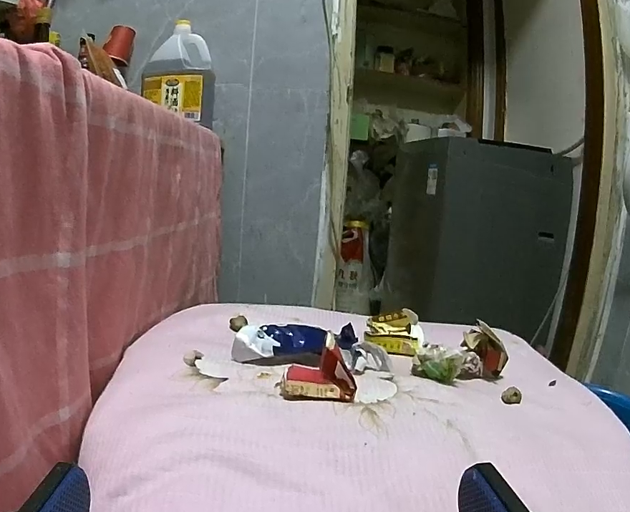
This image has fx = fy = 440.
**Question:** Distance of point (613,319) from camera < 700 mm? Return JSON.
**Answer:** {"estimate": false}

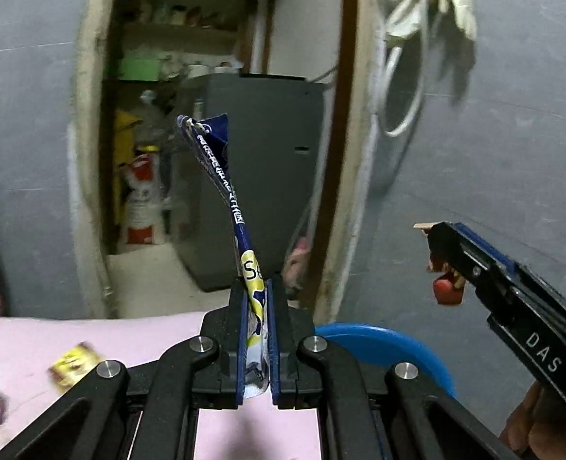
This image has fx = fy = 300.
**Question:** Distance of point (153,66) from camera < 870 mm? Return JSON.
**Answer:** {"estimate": false}

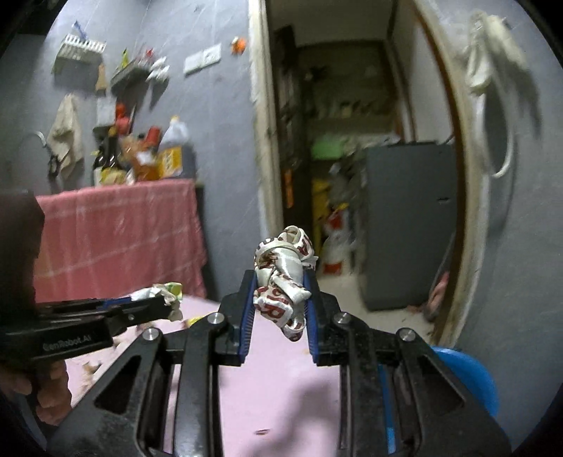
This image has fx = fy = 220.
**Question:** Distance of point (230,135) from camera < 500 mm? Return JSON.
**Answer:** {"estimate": false}

